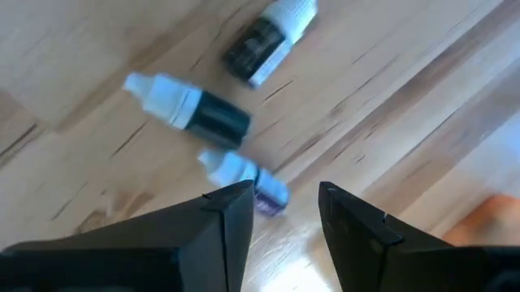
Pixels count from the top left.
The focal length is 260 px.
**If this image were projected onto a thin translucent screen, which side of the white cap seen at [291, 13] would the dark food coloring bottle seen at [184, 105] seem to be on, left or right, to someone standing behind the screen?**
right

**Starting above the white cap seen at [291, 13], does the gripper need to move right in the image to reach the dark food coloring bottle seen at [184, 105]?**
no

